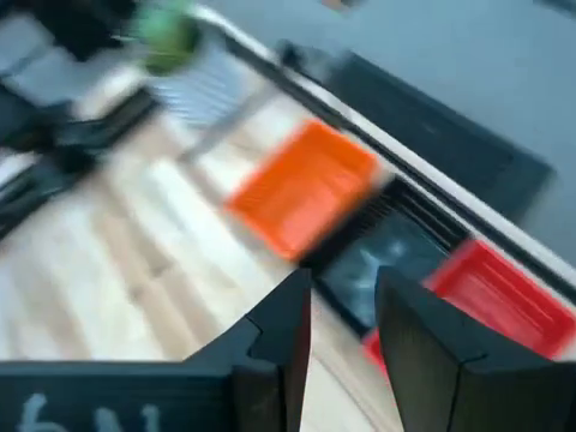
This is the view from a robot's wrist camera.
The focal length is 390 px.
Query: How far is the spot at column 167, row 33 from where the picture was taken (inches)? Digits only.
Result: 23.7
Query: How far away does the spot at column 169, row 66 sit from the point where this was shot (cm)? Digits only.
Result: 61.4
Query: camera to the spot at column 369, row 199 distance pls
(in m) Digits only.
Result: 0.467
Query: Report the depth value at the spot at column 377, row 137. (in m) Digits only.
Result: 0.567
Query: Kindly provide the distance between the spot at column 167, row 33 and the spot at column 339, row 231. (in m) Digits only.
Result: 0.417
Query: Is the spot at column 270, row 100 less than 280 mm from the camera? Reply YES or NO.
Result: NO.
